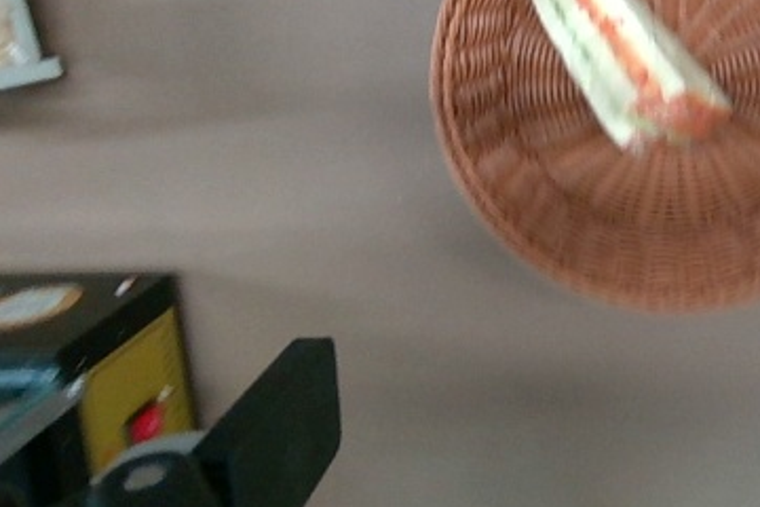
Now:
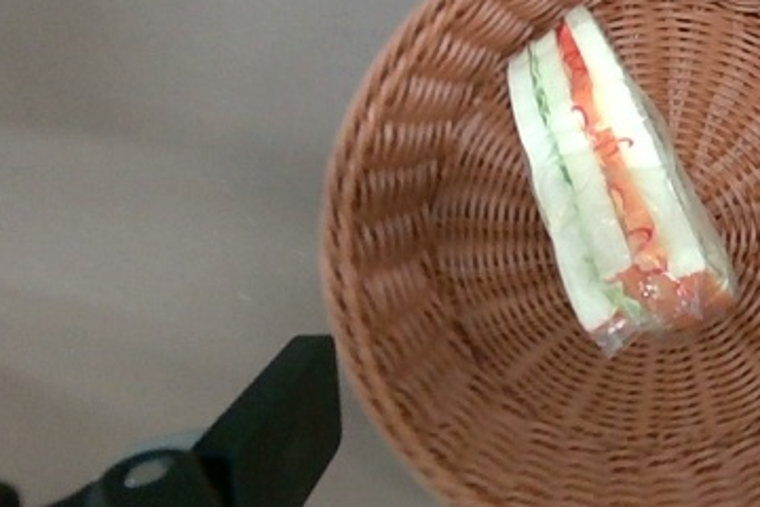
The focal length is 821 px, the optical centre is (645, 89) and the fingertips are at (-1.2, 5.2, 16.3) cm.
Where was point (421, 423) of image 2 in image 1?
[542, 244]
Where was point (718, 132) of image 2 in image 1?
out of view
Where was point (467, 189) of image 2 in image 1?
[527, 84]
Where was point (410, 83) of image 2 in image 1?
[467, 20]
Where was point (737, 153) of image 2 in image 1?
[707, 7]
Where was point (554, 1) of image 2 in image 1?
out of view
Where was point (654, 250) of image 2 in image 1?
[650, 86]
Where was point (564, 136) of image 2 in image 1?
[579, 28]
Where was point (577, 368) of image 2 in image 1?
[637, 186]
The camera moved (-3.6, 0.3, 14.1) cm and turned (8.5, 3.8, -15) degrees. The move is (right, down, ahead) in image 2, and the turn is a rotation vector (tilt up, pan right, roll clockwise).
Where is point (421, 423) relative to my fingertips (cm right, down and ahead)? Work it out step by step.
Match in image 1: (542, 244)
Lens distortion: small
Without the rotation = (542, 244) rotated by (-8.5, -3.8, 15) degrees = (427, 335)
Disparity in y = 335 - 423 = -88 px
Pixels from centre = 335 - 89 = 246 px
Depth = (focal length · move down - pixels from centre · move ahead) / disparity = (821 · 0.3 - 246 · 14.1) / (-88) = (246.3 - 3468.6) / (-88) = -3222.3 / (-88) = 36.6 cm
Right of the camera ≈ -10.1 cm
Down from the camera ≈ 15.0 cm
From the fingertips = (right, down, depth) - fingertips = (-10.1, 15.0, 36.6) - (-1.2, 5.2, 16.3) = (-8.9, 9.8, 20.3) cm
Would the fingertips close on that exact spot? no
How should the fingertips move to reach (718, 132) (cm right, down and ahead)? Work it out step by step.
Match in image 1: out of view, so can't triangulate
Estimated depth ≈ 38.6 cm
Right of the camera = (x - centre x) · depth / focal length = (718 - 645) · 38.6 / 821 = 3.4 cm
Down from the camera = (y - centre y) · depth / focal length = (132 - 89) · 38.6 / 821 = 2.0 cm
From the fingertips = (right, down, depth) - fingertips = (3.4, 2.0, 38.6) - (-1.2, 5.2, 16.3) = (4.6, -3.2, 22.3) cm
Would the fingertips close on that exact spot? no
